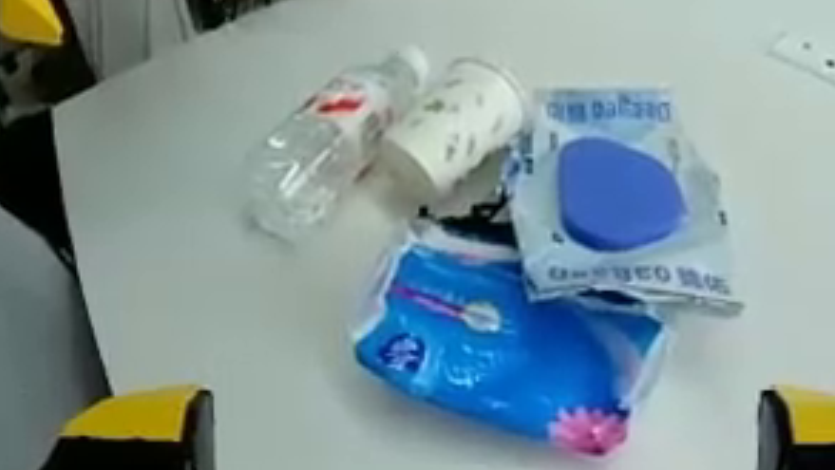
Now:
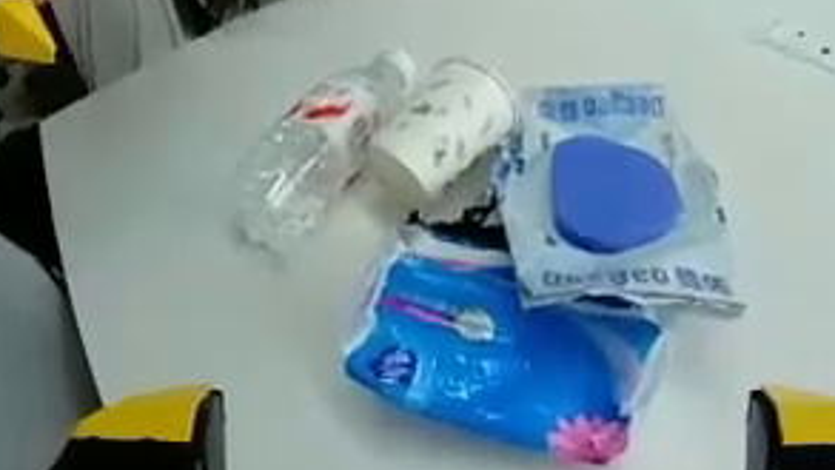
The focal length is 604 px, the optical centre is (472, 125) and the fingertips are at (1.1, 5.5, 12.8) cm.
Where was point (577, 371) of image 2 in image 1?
[579, 364]
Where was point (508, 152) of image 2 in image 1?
[518, 152]
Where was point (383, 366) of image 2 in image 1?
[391, 352]
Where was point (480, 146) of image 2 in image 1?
[490, 145]
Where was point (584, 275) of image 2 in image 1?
[589, 271]
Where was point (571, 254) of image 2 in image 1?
[577, 251]
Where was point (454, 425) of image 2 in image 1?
[459, 413]
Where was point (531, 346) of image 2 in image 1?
[536, 338]
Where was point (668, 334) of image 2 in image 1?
[668, 331]
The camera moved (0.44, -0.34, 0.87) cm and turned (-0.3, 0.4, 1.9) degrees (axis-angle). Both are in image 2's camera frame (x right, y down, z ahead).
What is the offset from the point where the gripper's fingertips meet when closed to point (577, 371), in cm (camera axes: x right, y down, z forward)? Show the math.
Match in image 1: (579, 364)
Lens distortion: too large to triangulate
Depth: about 24.8 cm
Right of the camera: about 4.6 cm
Down from the camera: about 10.9 cm
From the fingertips = (right, down, depth) - fingertips = (4.6, 10.9, 24.8) - (1.1, 5.5, 12.8) = (3.5, 5.4, 12.0) cm
Between the fingers? no
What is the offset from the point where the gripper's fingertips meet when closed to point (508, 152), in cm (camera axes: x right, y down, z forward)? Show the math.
Match in image 1: (518, 152)
Lens distortion: small
Without the rotation = (518, 152) rotated by (0.3, -0.4, -1.9) degrees = (515, 147)
Disparity in x = 515 - 508 = 7 px, too small to triangulate
Depth: about 37.2 cm
Right of the camera = (x - centre x) * depth / focal length = (508 - 472) * 37.2 / 604 = 2.2 cm
Down from the camera = (y - centre y) * depth / focal length = (152 - 125) * 37.2 / 604 = 1.7 cm
From the fingertips = (right, down, depth) - fingertips = (2.2, 1.7, 37.2) - (1.1, 5.5, 12.8) = (1.1, -3.8, 24.4) cm
Between the fingers? no
